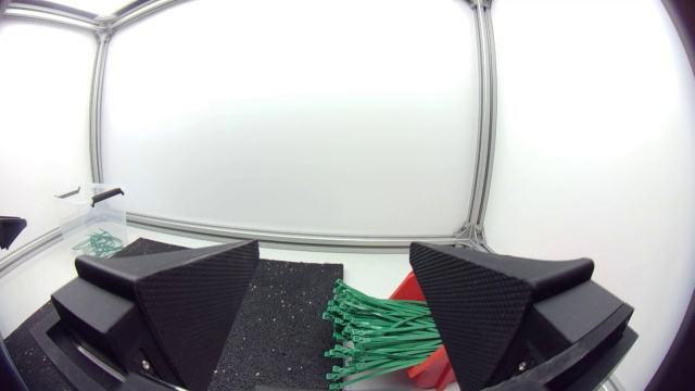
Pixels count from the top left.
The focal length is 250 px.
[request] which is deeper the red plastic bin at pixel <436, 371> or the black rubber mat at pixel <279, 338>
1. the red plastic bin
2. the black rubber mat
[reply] 2
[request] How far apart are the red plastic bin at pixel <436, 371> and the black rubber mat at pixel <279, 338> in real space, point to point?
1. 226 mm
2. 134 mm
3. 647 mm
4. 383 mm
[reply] 1
